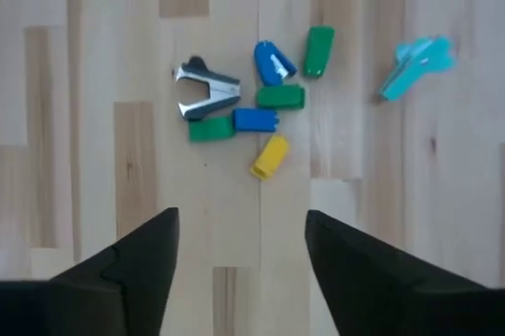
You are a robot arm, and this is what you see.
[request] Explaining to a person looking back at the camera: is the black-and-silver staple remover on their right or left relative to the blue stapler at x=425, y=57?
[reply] Right.
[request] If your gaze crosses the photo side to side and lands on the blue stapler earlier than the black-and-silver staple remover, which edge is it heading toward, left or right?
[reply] Left.
